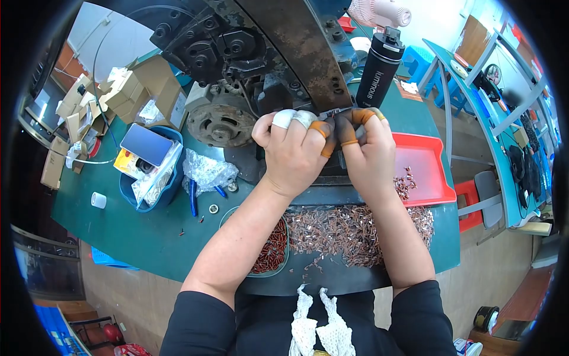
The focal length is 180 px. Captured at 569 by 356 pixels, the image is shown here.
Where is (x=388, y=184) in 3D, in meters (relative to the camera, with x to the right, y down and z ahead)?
(0.123, -0.005, 0.202)

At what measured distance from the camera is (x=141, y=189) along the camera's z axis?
1.085ft

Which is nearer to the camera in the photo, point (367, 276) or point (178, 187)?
point (367, 276)

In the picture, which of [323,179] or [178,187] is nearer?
[323,179]

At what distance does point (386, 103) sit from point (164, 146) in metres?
0.611

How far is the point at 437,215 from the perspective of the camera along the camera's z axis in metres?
0.327

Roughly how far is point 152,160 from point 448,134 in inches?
54.90

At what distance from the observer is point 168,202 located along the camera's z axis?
14.46 inches

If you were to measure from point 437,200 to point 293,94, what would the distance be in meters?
0.414

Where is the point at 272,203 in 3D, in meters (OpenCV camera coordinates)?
(-0.023, 0.020, 0.247)

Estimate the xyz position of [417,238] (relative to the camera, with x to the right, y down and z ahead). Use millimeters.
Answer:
(195, 75, 220)

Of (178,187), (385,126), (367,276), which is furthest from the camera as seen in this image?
(178,187)

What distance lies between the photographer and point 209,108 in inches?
9.17

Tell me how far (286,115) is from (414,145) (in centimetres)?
37.5

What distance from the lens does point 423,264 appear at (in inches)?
8.52

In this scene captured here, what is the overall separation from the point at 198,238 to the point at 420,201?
50.4 centimetres

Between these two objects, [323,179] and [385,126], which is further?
[323,179]

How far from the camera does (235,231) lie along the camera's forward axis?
0.242 metres

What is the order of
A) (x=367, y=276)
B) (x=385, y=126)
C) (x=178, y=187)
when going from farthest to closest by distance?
(x=178, y=187), (x=367, y=276), (x=385, y=126)

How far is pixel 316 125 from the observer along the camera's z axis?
7.10 inches

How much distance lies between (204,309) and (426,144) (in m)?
0.582

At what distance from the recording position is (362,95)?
1.262ft

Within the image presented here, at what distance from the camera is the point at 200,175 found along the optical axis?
34.7cm
